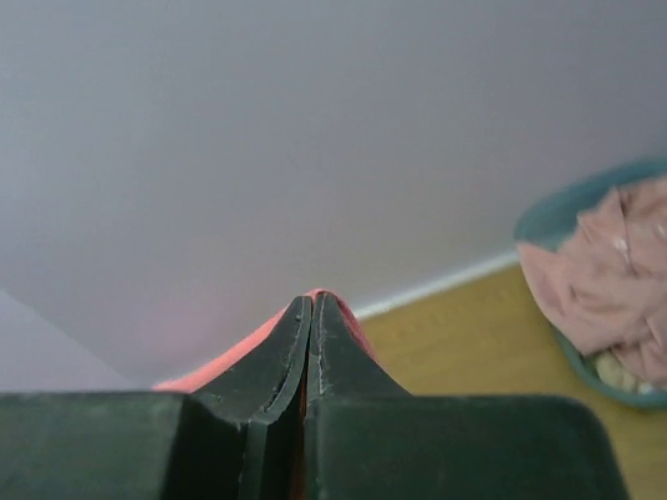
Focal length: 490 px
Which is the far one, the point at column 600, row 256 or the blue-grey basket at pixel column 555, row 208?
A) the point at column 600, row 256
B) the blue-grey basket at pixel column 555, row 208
B) the blue-grey basket at pixel column 555, row 208
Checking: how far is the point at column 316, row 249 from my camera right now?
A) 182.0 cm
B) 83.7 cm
B) 83.7 cm
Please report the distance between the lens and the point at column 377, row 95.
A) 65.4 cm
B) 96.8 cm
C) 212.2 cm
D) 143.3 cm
A) 65.4 cm
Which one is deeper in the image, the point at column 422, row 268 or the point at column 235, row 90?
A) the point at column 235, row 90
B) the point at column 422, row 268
B) the point at column 422, row 268
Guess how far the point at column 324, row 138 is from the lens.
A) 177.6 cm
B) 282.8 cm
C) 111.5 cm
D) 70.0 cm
D) 70.0 cm
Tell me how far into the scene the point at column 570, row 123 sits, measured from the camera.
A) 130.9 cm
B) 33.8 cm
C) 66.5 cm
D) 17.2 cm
C) 66.5 cm
